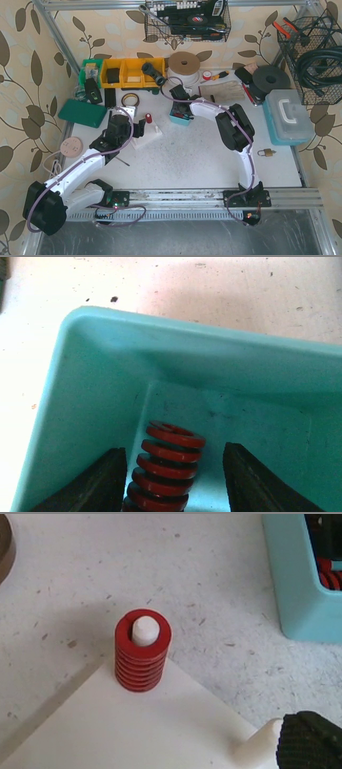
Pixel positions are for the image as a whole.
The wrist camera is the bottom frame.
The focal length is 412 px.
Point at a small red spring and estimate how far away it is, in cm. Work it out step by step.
Pixel: (142, 651)
Opposite edges: (115, 650), (167, 650)
Apparent size = 167 - 115 = 52 px
Actual size ≈ 2.8 cm
Depth = focal length × actual size / apparent size = 412 × 2.8 / 52 = 22.2 cm
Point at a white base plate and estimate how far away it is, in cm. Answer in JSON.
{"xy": [102, 733], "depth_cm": 24.5}
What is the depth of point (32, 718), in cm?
25.4
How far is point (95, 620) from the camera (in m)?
0.294
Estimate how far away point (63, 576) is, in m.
0.315
